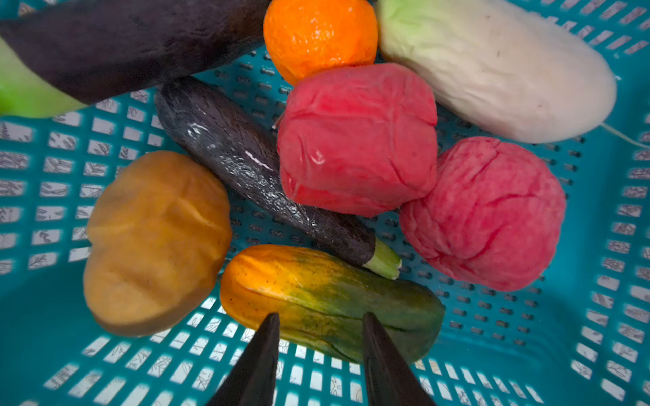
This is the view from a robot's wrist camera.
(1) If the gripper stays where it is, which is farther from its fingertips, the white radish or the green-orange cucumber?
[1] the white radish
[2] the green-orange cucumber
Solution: [1] the white radish
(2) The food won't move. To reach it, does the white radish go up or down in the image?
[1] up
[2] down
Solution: [2] down
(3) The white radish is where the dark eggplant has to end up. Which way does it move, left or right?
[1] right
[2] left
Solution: [1] right
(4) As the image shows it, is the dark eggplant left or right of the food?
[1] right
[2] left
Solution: [2] left
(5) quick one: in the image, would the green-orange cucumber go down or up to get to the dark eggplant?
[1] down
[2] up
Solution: [2] up
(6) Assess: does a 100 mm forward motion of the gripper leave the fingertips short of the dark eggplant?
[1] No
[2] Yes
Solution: [1] No
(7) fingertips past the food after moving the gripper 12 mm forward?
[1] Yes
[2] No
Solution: [2] No
